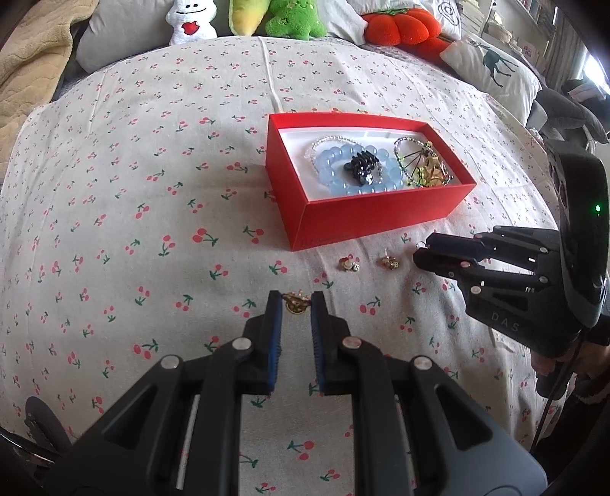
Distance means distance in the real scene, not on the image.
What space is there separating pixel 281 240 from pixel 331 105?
0.655 feet

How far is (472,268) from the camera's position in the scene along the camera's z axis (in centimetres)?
12.3

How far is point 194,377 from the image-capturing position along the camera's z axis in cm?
6.2

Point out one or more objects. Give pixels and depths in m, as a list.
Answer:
- small gold charm [296, 301]: 0.121 m

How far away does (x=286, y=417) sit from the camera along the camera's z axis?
11.0 cm

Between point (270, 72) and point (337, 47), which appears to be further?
point (337, 47)

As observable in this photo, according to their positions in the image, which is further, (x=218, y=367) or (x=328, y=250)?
(x=328, y=250)

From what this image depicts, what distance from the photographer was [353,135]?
0.630 ft

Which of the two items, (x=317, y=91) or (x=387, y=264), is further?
(x=317, y=91)

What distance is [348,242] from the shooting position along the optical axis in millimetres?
181

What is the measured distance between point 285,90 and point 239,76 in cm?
7.5

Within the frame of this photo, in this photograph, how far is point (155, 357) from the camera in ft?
0.381

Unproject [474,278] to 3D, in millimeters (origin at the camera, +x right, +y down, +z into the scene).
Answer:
(114, 24, 115)

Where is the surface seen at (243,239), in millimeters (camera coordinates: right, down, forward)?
(-37, -1, 163)

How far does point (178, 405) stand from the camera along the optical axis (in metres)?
0.050

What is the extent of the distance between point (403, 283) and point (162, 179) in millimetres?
222

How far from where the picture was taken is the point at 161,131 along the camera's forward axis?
212mm

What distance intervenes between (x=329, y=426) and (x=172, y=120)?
12.63 inches
